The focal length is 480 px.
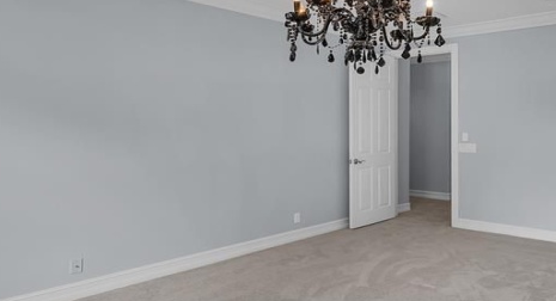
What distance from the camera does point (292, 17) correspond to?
2649mm

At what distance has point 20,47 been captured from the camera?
3.77 m

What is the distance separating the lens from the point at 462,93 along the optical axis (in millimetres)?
5810

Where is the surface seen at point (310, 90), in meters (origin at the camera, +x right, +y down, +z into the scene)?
(0.41, -0.72, 5.63)

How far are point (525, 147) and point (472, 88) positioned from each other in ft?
3.27

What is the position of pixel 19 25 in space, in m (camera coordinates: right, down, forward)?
(-1.78, -0.90, 3.76)

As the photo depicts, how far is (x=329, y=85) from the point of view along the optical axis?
19.1 ft

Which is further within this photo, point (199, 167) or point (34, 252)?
point (199, 167)

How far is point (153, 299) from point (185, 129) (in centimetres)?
149

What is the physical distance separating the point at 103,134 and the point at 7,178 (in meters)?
0.71

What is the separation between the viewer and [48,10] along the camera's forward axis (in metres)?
3.88

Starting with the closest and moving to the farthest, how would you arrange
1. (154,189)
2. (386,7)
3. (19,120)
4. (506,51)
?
(386,7), (19,120), (154,189), (506,51)

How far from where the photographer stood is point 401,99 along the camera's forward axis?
730 centimetres

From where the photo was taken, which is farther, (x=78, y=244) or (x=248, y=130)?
(x=248, y=130)

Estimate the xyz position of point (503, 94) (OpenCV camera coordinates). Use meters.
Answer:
(2.74, -0.67, 5.37)

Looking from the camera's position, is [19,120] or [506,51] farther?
[506,51]

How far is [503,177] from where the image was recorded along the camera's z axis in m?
5.42

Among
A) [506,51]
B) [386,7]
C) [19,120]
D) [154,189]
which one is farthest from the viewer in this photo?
[506,51]

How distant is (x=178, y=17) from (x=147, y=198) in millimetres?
1652

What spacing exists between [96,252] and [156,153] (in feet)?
2.99

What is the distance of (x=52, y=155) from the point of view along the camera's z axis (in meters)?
3.93

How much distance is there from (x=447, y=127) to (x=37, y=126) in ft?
21.8

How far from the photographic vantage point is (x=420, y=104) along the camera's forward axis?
8723 millimetres
